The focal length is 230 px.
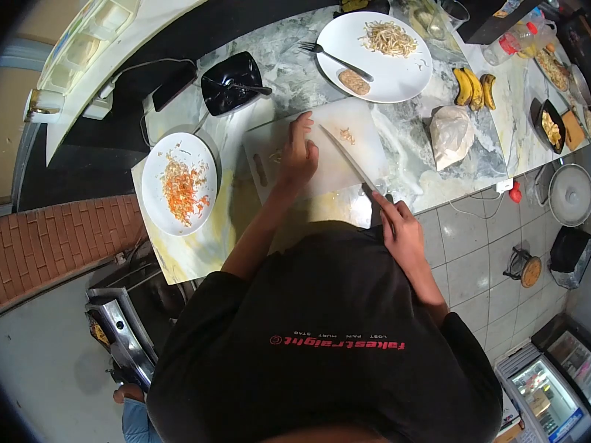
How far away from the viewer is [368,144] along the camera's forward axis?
1.486 ft

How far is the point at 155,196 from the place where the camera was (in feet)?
1.855

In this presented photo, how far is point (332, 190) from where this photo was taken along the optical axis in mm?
491

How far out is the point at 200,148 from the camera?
1.668ft

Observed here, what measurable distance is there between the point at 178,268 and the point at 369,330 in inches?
22.86

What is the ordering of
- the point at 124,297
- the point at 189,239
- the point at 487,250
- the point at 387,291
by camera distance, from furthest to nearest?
1. the point at 487,250
2. the point at 124,297
3. the point at 189,239
4. the point at 387,291

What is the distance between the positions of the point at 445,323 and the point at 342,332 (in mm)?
237

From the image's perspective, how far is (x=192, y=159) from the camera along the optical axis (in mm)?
524

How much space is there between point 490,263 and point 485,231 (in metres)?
0.297

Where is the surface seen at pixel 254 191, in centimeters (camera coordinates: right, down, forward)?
(-9.4, -6.8, 51.4)

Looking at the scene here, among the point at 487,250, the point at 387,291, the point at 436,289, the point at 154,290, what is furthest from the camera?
the point at 154,290

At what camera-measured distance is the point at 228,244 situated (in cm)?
55.7

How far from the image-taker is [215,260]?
0.574m

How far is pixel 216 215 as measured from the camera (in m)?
0.547

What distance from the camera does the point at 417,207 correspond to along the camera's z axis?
46.1cm

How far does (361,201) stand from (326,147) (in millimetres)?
139

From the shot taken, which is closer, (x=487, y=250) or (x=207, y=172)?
(x=207, y=172)

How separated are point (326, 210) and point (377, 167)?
147 mm

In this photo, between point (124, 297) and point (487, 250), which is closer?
point (124, 297)

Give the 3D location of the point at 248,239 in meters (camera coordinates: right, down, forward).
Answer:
(-0.090, 0.034, 0.425)

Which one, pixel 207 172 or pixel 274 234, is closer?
pixel 274 234

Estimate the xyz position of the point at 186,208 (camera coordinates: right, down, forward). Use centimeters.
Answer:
(-28.5, -3.3, 54.2)

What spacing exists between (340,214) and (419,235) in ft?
0.599
